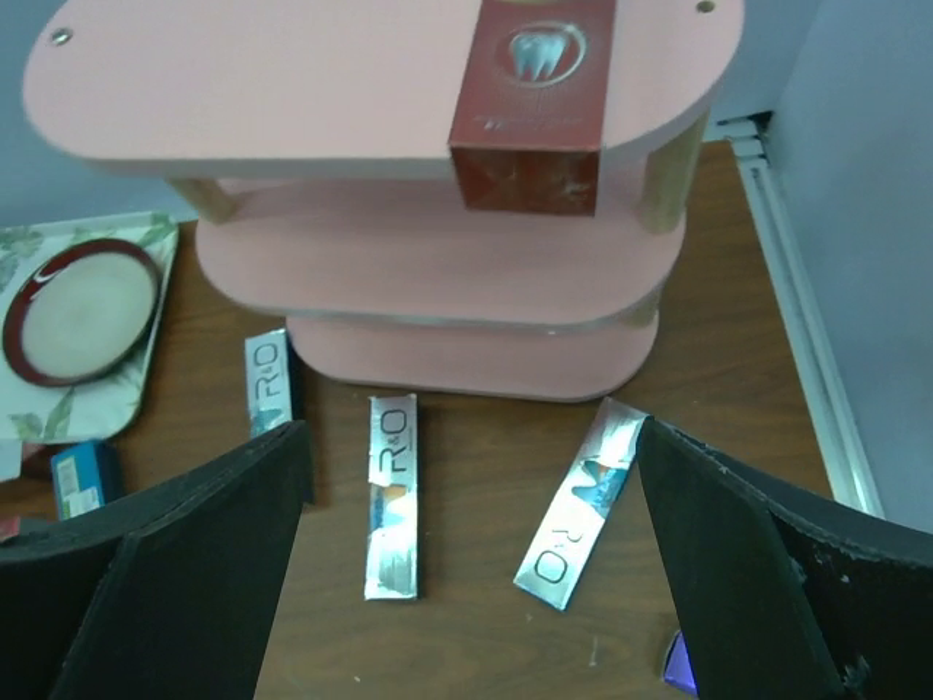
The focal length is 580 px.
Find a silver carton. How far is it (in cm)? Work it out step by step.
Position in the image: (575, 518)
Edge pixels: (537, 597), (627, 408)
Size in pixels = √((627 − 537)² + (597 − 408)²) = 209 px
Actual size ≈ 18.3 cm
Distance = focal length × actual size ÷ size in pixels = 580 × 18.3 ÷ 209 = 50.8 cm
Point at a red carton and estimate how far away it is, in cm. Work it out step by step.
Position in the image: (526, 131)
Edge pixels: (460, 95), (603, 111)
Size in pixels = √((603 − 460)² + (111 − 95)²) = 144 px
Actual size ≈ 5.4 cm
Distance = focal length × actual size ÷ size in pixels = 580 × 5.4 ÷ 144 = 21.8 cm
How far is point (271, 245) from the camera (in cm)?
46.5
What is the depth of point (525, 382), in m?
0.563
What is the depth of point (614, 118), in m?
0.248
